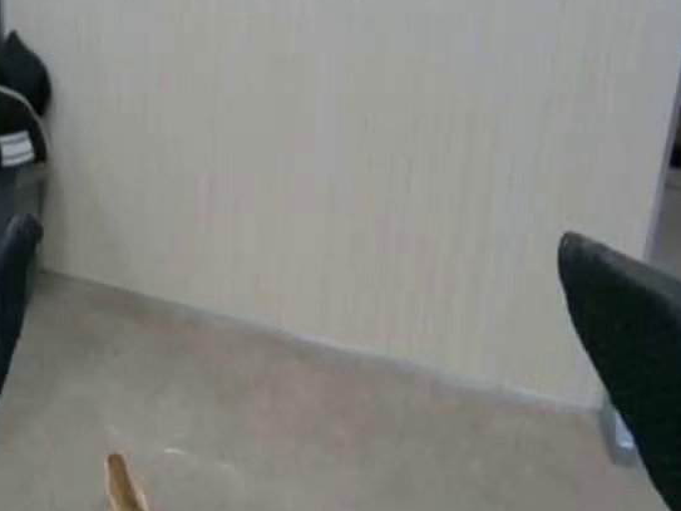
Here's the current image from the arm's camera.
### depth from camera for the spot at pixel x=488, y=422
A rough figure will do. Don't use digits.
one hundred fourteen centimetres

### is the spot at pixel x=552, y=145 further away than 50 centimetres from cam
yes

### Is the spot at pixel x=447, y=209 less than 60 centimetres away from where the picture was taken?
no

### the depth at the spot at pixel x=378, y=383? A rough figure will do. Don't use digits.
one hundred nineteen centimetres

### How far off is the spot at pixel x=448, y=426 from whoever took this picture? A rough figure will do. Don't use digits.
one hundred eleven centimetres

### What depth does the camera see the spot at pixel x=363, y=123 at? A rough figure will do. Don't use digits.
one hundred nineteen centimetres

